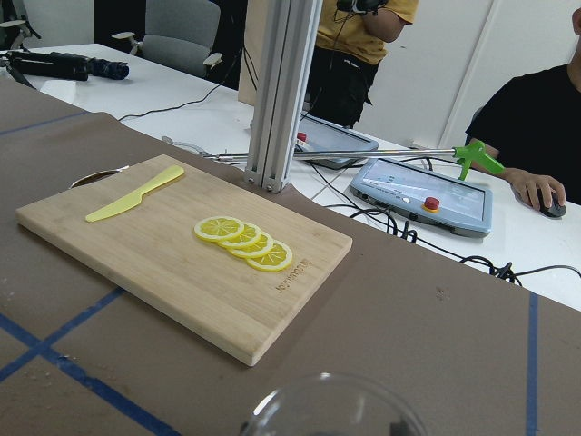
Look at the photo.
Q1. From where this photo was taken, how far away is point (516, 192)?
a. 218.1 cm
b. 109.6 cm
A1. b

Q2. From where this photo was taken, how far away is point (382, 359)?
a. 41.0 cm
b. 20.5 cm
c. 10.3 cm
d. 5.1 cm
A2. a

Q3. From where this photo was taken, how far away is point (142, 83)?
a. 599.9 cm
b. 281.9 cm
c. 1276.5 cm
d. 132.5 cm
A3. d

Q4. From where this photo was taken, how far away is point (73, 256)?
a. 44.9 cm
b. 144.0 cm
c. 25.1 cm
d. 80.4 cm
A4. a

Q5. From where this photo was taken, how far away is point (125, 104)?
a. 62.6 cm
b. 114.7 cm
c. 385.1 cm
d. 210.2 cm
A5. b

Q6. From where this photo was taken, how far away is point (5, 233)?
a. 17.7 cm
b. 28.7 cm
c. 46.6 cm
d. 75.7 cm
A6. c

